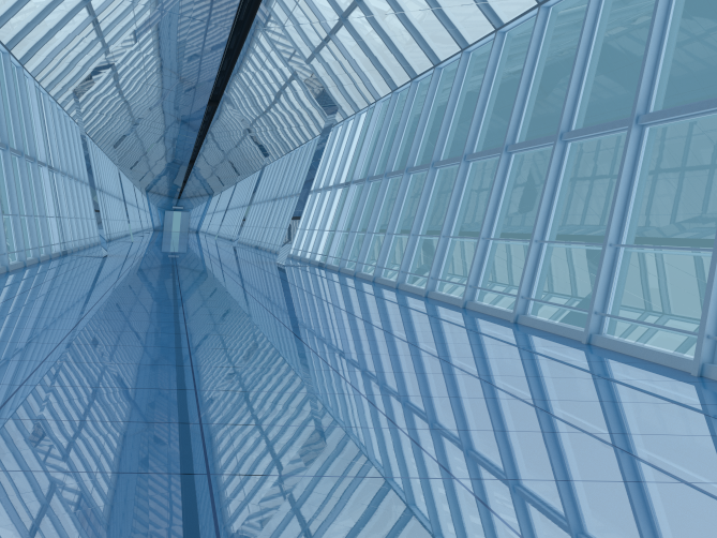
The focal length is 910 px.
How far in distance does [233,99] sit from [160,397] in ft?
49.8

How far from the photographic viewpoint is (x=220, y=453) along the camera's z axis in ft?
14.6

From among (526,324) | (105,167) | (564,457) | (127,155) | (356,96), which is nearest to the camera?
(564,457)

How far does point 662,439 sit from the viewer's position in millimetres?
5373

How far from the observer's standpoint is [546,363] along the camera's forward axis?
8187 mm

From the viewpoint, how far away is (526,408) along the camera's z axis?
6036mm

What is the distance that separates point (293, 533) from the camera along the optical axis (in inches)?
135

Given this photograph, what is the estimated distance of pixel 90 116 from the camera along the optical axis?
3094 cm

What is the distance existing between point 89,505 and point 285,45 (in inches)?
446

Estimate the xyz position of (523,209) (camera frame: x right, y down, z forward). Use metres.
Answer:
(5.36, -1.91, 31.08)

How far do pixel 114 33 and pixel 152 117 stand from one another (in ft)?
38.9

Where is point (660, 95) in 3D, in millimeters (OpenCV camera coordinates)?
(12152, -6677, 37120)

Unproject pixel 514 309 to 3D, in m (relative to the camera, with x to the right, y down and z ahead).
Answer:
(1.87, 0.41, 11.90)

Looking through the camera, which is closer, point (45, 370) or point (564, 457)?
point (564, 457)

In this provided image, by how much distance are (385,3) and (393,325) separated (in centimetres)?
416

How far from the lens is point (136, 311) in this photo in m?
10.6

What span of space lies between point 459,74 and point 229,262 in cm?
1050

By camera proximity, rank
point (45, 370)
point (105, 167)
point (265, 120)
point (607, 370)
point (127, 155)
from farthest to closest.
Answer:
point (127, 155), point (105, 167), point (265, 120), point (607, 370), point (45, 370)

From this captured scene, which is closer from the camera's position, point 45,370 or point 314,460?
point 314,460

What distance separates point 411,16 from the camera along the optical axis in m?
13.3

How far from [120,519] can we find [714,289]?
5826 mm

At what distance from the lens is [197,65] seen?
1597 centimetres

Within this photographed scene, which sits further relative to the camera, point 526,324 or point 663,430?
point 526,324
